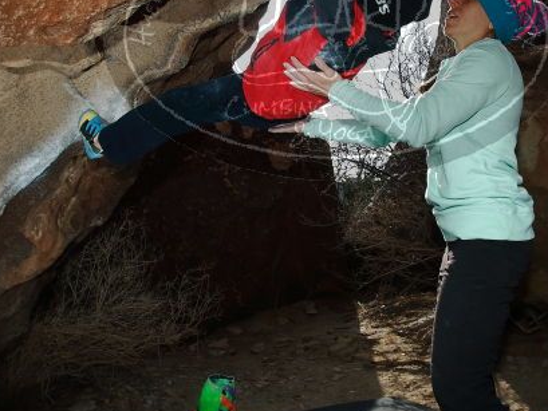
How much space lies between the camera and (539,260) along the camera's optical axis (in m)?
4.46

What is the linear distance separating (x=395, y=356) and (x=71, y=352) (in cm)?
191

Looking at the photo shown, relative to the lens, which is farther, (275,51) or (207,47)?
(207,47)

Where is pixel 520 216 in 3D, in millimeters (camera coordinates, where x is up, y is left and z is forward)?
(-29, -661, 1985)

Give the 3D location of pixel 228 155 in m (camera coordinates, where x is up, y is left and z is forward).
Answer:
(0.34, 0.30, 5.13)

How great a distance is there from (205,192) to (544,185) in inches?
84.5

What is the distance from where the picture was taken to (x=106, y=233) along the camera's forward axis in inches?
174

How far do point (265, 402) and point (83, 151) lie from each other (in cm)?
180

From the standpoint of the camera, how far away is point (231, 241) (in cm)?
514

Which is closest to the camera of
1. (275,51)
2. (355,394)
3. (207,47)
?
(275,51)

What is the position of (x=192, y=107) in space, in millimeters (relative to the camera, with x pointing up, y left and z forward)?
(357, 296, 2781)

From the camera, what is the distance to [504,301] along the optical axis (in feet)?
6.45

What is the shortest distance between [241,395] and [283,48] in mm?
2231

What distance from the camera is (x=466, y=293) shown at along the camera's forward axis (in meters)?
1.94

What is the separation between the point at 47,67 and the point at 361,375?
2585mm

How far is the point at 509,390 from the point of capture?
13.7 feet

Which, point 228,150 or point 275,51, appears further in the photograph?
point 228,150

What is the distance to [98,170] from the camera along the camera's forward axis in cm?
321

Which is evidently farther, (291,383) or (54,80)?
(291,383)

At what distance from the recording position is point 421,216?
5.50 m

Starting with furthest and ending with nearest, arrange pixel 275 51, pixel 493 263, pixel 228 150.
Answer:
pixel 228 150 → pixel 275 51 → pixel 493 263

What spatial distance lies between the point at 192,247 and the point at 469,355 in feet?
10.4

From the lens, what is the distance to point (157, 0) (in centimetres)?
284
